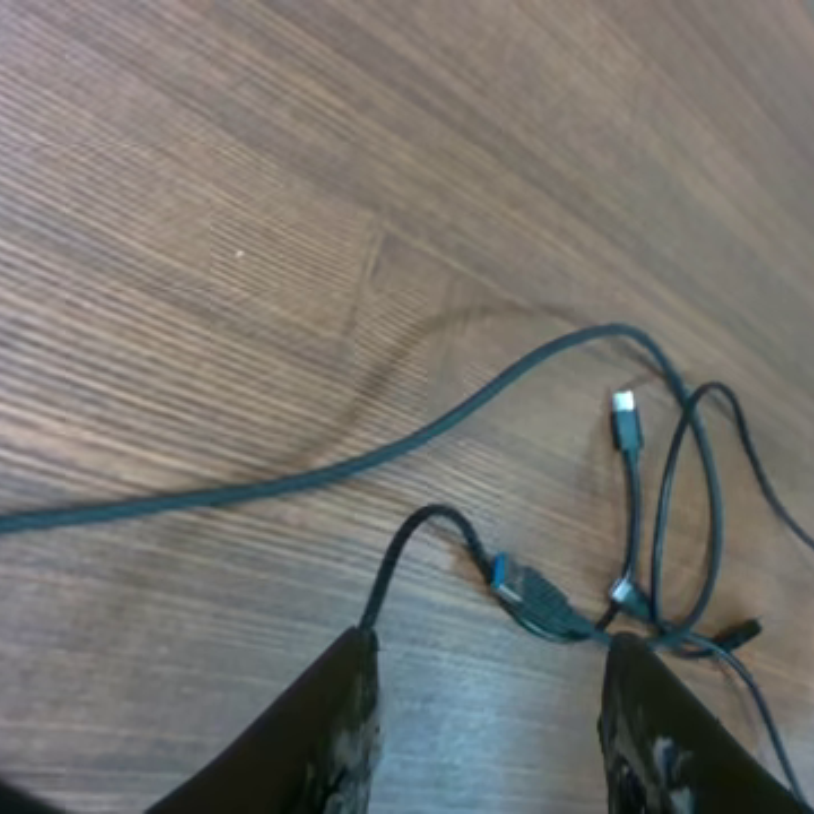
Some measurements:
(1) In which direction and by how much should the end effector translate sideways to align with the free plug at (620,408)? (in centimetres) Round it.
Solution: I'd say 5 centimetres to the right.
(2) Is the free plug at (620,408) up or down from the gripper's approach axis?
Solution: It's down.
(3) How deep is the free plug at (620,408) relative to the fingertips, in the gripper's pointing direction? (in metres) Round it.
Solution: 0.19 metres from the fingertips.
